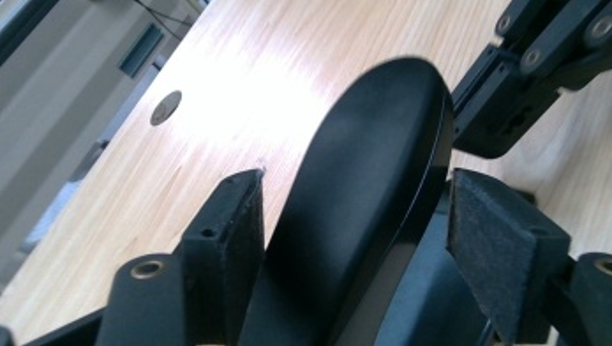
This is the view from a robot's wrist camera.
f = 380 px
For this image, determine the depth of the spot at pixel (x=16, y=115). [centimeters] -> 116.4
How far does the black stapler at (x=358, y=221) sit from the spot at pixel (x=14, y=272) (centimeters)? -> 152.6
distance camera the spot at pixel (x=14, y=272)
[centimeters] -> 123.8
